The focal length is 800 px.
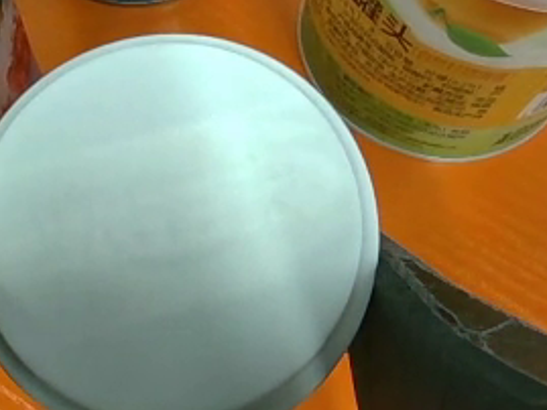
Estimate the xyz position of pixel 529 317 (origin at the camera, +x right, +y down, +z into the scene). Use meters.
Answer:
(0.060, 0.027, 0.199)

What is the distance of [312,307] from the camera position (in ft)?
0.402

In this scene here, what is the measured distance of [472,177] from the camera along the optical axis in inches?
8.18

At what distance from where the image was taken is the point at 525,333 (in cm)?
9.9

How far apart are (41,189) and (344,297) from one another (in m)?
0.050

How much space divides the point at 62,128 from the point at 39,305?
1.11 inches

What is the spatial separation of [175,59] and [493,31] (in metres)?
0.058

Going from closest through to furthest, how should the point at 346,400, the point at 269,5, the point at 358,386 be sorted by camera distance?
the point at 358,386
the point at 346,400
the point at 269,5

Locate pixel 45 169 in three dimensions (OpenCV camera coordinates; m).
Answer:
(-0.036, -0.006, 0.122)

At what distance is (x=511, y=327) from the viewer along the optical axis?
101 millimetres

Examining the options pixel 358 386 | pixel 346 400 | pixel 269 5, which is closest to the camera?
pixel 358 386

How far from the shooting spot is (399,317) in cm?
11.5

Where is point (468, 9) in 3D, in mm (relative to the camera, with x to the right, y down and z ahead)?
(34, -34, 141)

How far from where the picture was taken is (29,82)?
18.0cm

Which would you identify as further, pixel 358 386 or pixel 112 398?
pixel 358 386

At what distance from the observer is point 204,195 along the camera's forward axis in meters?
0.124

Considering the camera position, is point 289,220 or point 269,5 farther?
point 269,5

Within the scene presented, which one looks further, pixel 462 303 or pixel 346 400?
pixel 346 400

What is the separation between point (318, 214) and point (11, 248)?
4.8cm

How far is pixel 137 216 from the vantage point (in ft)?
0.399

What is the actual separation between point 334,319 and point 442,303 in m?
0.020

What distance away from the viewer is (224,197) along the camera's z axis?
0.407ft

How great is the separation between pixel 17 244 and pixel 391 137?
0.110 metres
